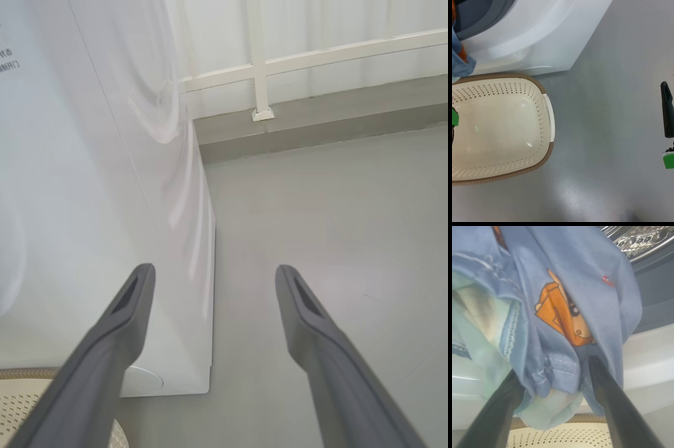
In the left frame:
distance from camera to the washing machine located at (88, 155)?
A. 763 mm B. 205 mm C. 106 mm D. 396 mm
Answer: B.
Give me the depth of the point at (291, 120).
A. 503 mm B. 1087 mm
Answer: B.
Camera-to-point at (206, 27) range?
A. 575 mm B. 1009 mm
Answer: B.
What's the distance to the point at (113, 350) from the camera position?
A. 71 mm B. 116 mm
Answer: A.
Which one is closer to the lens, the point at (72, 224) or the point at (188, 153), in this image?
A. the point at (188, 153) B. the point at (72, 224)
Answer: B.
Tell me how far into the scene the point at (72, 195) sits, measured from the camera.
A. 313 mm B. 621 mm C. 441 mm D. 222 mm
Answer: D.
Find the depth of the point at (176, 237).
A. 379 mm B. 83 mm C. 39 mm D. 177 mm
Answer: A.
